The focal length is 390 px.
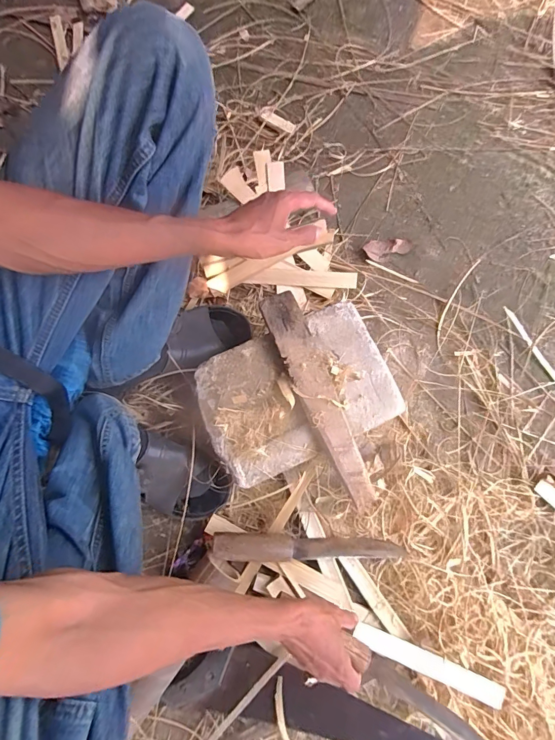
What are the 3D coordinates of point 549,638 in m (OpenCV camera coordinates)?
(0.403, 0.397, 0.574)

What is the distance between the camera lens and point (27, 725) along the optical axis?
0.927 ft

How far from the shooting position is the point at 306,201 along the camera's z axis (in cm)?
46.0

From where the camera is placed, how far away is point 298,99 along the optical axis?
797 mm

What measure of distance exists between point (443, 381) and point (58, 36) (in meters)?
1.016

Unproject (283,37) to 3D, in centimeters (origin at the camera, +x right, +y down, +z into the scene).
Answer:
(1.2, -69.7, 81.5)

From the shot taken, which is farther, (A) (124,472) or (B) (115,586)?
(A) (124,472)

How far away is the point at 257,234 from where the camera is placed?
42.1 cm

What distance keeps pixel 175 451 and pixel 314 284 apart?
0.369 m

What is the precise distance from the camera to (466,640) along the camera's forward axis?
567 millimetres

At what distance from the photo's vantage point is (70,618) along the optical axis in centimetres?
28.3

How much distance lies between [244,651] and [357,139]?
924 mm

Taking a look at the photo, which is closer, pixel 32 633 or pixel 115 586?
pixel 32 633

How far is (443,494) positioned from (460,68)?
34.25 inches

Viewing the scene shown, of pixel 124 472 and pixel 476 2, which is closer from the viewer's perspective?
pixel 124 472

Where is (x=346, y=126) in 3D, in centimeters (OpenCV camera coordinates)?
(14.1, -49.5, 78.8)

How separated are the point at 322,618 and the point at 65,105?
23.23 inches

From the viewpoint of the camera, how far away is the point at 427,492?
24.82 inches

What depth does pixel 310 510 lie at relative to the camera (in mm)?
618

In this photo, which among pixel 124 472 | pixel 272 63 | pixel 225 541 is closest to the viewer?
pixel 124 472

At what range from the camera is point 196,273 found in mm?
688

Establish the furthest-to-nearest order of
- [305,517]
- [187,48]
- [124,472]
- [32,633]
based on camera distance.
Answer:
1. [305,517]
2. [124,472]
3. [187,48]
4. [32,633]

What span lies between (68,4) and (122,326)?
76.9 centimetres
